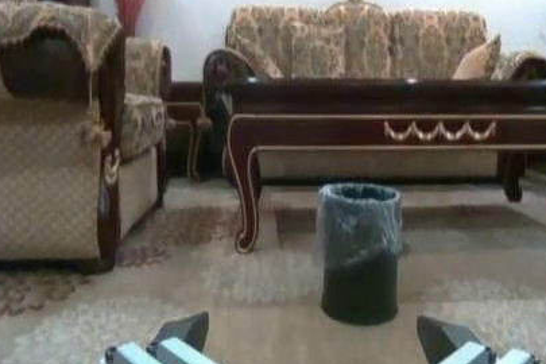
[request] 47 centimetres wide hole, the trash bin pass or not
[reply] Yep
